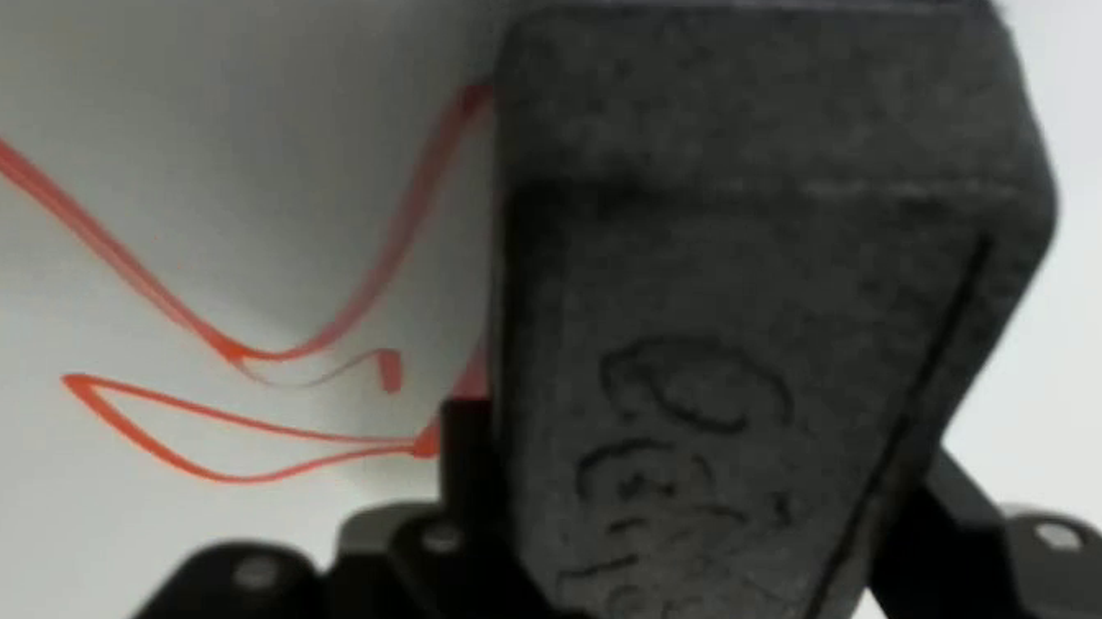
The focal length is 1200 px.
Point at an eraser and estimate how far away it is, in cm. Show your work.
Position in the image: (771, 286)
Endpoints: (492, 358), (985, 365)
Apparent span = sqrt((985 - 492)^2 + (365 - 358)^2) = 493 px
Real span: about 4.7 cm
Distance from the camera = focal length * real span / apparent span = 1200 * 4.7 / 493 = 11.4 cm
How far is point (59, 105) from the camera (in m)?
0.158
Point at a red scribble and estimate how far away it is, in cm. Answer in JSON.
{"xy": [97, 233], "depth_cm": 17.8}
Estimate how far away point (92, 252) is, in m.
0.181
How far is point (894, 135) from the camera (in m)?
0.104
